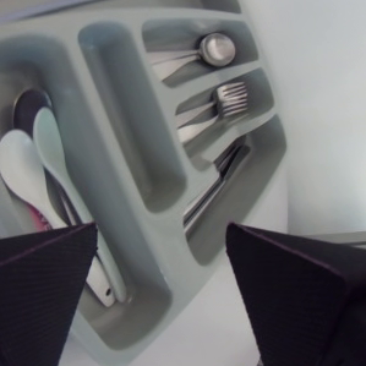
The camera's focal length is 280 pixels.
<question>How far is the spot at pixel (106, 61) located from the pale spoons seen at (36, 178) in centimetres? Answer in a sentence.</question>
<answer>The distance of the spot at pixel (106, 61) from the pale spoons seen at (36, 178) is about 9.0 cm.</answer>
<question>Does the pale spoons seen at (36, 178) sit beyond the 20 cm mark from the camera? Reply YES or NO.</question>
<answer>NO</answer>
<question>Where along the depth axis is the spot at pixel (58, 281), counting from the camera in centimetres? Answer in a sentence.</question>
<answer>The spot at pixel (58, 281) has a depth from the camera of 7.7 cm.</answer>
